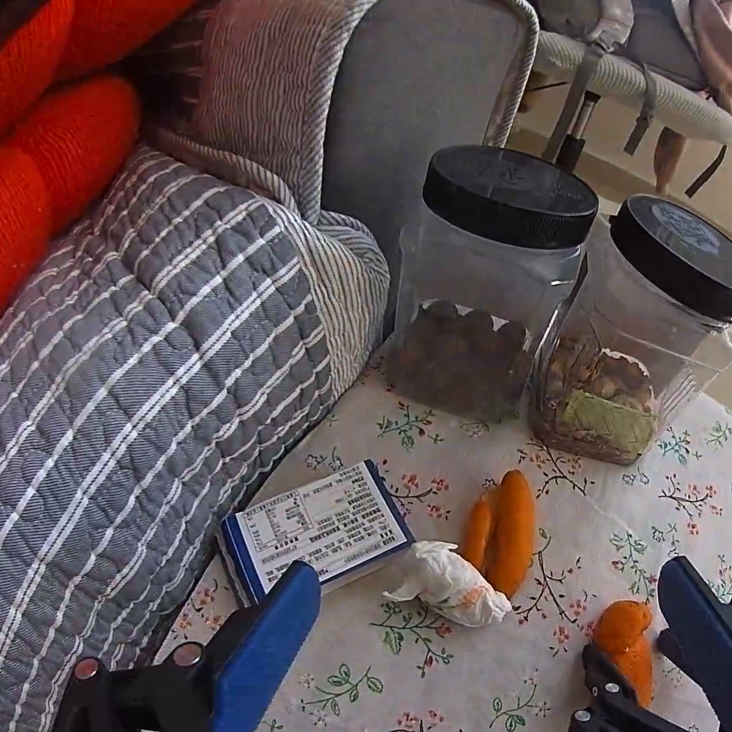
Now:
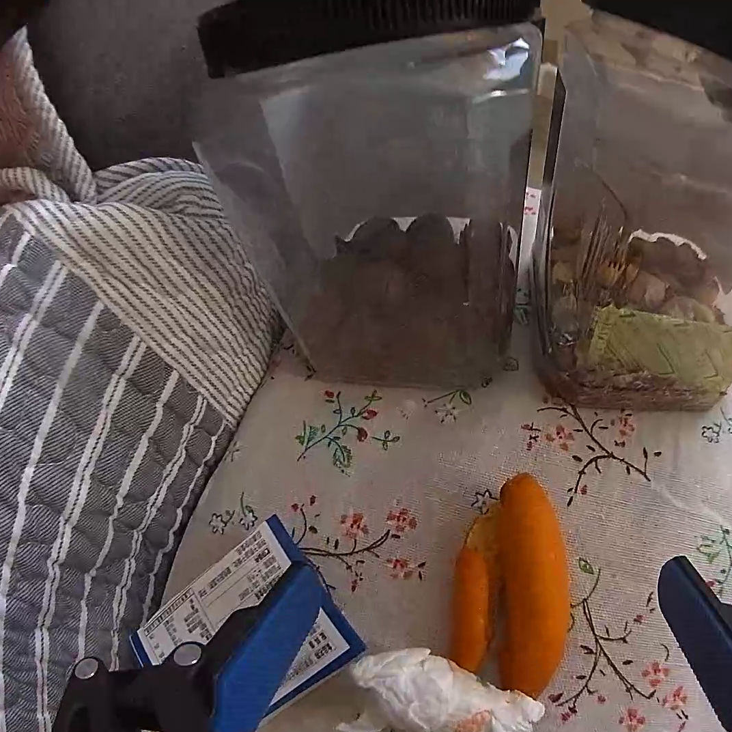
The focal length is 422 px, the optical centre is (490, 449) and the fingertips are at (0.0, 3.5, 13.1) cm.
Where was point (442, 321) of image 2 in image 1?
[485, 378]
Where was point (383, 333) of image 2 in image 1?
[447, 376]
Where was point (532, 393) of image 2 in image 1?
[524, 434]
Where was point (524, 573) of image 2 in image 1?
[511, 523]
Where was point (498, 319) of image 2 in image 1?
[517, 385]
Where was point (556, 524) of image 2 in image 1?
[532, 503]
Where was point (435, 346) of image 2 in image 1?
[477, 391]
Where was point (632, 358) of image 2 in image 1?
[587, 421]
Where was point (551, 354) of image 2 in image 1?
[541, 411]
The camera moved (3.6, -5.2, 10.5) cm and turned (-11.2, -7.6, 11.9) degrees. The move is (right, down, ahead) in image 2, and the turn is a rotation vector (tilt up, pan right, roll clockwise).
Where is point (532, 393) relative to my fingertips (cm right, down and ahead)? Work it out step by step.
Match in image 1: (524, 434)
Lens distortion: small
Without the rotation = (524, 434) rotated by (11.2, 7.6, -11.9) degrees = (570, 336)
Parallax in y = 336 − 393 = -57 px
Pixels from centre = 336 − 449 = -113 px
Depth = (focal length × move down − pixels from centre × move ahead) / parallax = (422 × (-5.2) − (-113) × 10.5) / (-57) = (-2194.4 − (-1186.5)) / (-57) = -1007.9 / (-57) = 17.7 cm
Right of the camera = (x − centre x) × depth / focal length = (532 − 490) × 17.7 / 422 = 1.8 cm
Down from the camera = (y − centre y) × depth / focal length = (393 − 449) × 17.7 / 422 = -2.3 cm
Offset = (right, down, depth) − fingertips = (1.8, -2.3, 17.7) − (0.0, 3.5, 13.1) = (1.8, -5.8, 4.6) cm
Between the fingers? no
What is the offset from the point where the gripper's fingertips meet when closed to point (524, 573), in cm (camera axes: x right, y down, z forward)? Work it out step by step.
Match in image 1: (511, 523)
Lens distortion: small
Without the rotation = (511, 523) rotated by (11.2, 7.6, -11.9) degrees = (573, 429)
Parallax in y = 429 − 573 = -144 px
Pixels from centre = 429 − 449 = -20 px
Depth = (focal length × move down − pixels from centre × move ahead) / parallax = (422 × (-5.2) − (-20) × 10.5) / (-144) = (-2194.4 − (-210)) / (-144) = -1984.4 / (-144) = 13.8 cm
Right of the camera ≈ 1.2 cm
Down from the camera ≈ 4.2 cm
Offset = (right, down, depth) − fingertips = (1.2, 4.2, 13.8) − (0.0, 3.5, 13.1) = (1.2, 0.7, 0.7) cm
Between the fingers? maybe
